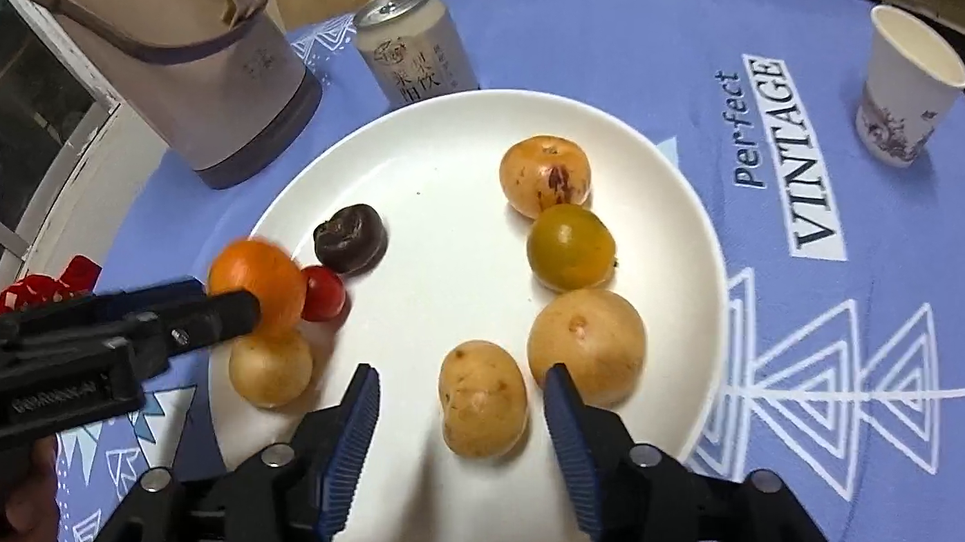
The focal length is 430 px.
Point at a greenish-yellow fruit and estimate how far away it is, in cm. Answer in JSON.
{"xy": [570, 247], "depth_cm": 16.4}
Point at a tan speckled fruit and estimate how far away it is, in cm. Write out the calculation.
Pixel: (482, 398)
Edge pixels: (440, 404), (526, 394)
Apparent size = √((526 - 440)² + (404 - 394)²) = 87 px
Physical size ≈ 3.0 cm
Depth = focal length × physical size / apparent size = 430 × 3.0 / 87 = 14.8 cm
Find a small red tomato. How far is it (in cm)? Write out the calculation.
Pixel: (325, 293)
Edge pixels: (324, 322), (325, 267)
Apparent size = √((325 - 324)² + (322 - 267)²) = 55 px
Physical size ≈ 2.8 cm
Depth = focal length × physical size / apparent size = 430 × 2.8 / 55 = 21.9 cm
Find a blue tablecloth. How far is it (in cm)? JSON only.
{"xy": [812, 368], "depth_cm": 13.6}
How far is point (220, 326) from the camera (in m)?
0.14
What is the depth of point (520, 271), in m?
0.20
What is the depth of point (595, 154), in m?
0.20
